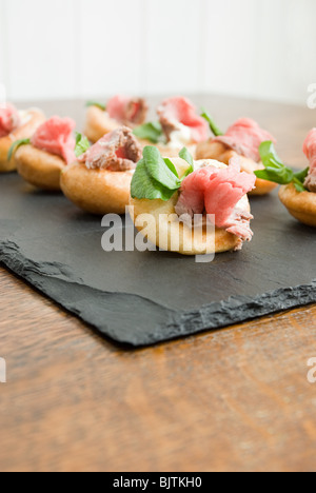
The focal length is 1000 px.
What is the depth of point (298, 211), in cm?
44.8
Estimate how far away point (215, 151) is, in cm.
52.6
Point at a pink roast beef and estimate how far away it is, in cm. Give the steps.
Pixel: (219, 197)
Opposite edges: (185, 178), (252, 216)
Span in pixels = √((252 - 185)² + (216 - 178)²) = 77 px
Actual span ≈ 3.1 cm
Distance = focal length · actual span / span in pixels = 1000 · 3.1 / 77 = 40.3 cm
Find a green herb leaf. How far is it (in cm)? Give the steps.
Pixel: (155, 177)
Opposite edges: (153, 146), (156, 198)
Span in pixels = √((156 - 153)² + (198 - 146)²) = 52 px
Actual span ≈ 2.1 cm
Distance = focal length · actual span / span in pixels = 1000 · 2.1 / 52 = 40.4 cm
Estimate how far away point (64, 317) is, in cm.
35.3
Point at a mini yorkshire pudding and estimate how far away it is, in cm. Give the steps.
Pixel: (191, 204)
Opposite edges: (132, 190), (250, 219)
Span in pixels = √((250 - 132)² + (219 - 190)²) = 122 px
Actual span ≈ 4.9 cm
Distance = focal length · actual span / span in pixels = 1000 · 4.9 / 122 = 40.2 cm
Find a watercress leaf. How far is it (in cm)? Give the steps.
Pixel: (147, 185)
Opposite edges: (134, 173), (166, 200)
Span in pixels = √((166 - 134)² + (200 - 173)²) = 42 px
Actual span ≈ 1.7 cm
Distance = focal length · actual span / span in pixels = 1000 · 1.7 / 42 = 40.5 cm
